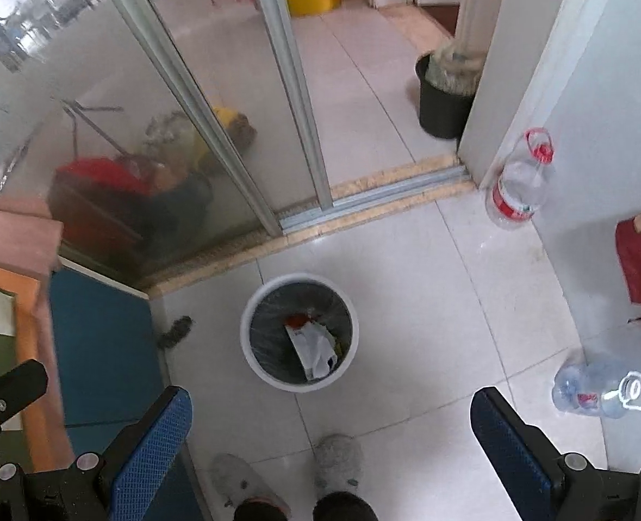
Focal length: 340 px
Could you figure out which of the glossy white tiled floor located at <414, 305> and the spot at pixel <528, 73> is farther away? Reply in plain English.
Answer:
The glossy white tiled floor located at <414, 305> is the more distant one.
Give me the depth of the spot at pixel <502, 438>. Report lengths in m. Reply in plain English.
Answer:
The spot at pixel <502, 438> sits about 0.078 meters away.
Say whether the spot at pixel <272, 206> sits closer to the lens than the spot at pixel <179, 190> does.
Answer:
no
